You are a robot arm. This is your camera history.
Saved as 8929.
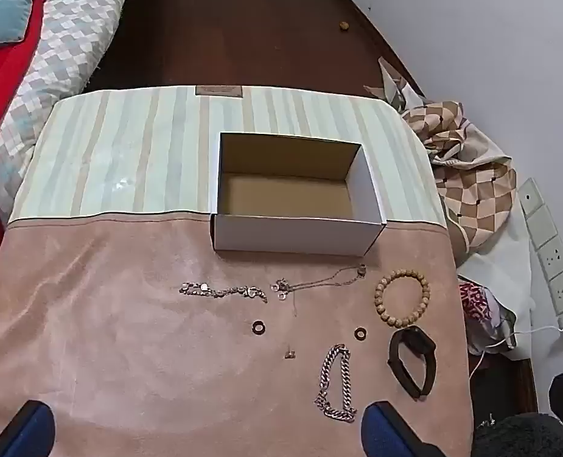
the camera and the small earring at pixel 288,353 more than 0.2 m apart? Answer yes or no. Yes
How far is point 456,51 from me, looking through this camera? 1.1 m
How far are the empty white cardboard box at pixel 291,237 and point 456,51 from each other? 1.1 m
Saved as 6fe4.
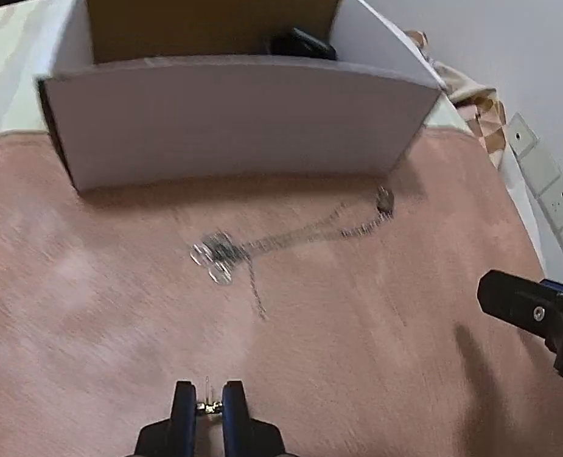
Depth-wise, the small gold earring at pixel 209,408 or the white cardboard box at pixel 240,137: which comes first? The small gold earring
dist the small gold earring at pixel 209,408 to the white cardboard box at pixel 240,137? 0.1 m
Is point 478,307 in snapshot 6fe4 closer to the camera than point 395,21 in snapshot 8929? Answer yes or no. Yes
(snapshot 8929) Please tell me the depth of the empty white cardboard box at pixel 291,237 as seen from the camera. 0.4 m
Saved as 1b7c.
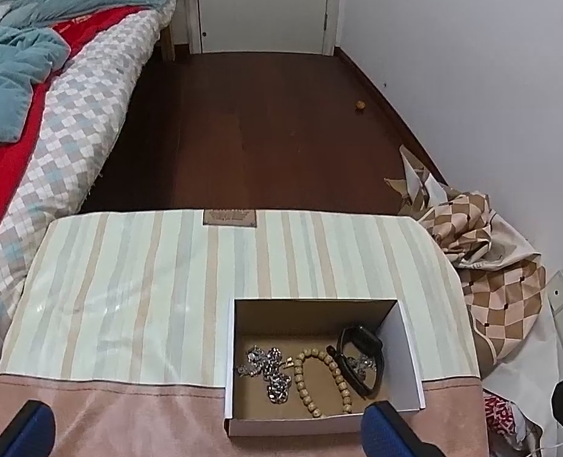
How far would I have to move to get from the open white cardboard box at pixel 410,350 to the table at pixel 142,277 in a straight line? 0.3 m
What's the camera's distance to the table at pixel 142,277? 0.4 m
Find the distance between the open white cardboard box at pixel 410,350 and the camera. 0.3 m
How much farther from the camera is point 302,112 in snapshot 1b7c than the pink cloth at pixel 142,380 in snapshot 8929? 1.4 m
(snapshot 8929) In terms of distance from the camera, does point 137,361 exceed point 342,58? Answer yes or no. No
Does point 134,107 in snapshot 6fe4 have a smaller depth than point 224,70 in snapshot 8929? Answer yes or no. Yes
